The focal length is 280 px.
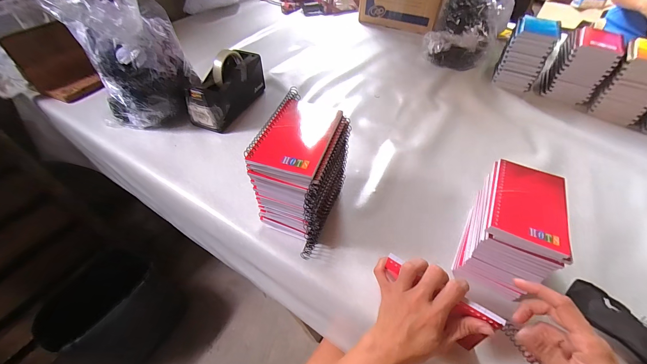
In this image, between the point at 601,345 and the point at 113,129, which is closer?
the point at 601,345

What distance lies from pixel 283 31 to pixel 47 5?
0.641m

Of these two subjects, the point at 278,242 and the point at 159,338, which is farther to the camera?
the point at 159,338

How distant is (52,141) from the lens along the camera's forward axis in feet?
2.611

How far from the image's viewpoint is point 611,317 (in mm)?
348

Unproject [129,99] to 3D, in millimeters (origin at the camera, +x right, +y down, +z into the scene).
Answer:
(-370, -157, 527)

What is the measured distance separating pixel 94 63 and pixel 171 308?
2.746 feet

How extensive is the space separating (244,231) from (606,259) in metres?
0.549

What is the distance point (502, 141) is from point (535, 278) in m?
0.351

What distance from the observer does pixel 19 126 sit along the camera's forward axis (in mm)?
708

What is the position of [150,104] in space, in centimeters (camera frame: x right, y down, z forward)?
(-33.5, -15.0, 53.3)

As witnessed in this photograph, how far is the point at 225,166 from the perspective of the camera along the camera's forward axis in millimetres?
540

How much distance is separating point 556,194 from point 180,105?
2.146 ft

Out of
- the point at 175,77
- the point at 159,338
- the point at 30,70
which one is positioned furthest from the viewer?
the point at 159,338

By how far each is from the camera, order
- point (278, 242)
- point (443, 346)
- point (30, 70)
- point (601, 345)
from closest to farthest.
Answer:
point (601, 345), point (443, 346), point (278, 242), point (30, 70)

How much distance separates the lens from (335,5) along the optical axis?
3.359ft

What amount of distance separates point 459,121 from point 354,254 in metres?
0.417

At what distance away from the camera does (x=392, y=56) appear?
0.826m

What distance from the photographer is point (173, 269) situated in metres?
1.035

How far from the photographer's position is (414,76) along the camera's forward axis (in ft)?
2.472

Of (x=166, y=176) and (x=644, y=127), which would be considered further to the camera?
(x=644, y=127)

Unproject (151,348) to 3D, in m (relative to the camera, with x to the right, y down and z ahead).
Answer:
(-0.579, 0.561, 0.929)

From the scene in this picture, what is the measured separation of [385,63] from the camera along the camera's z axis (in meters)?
0.801
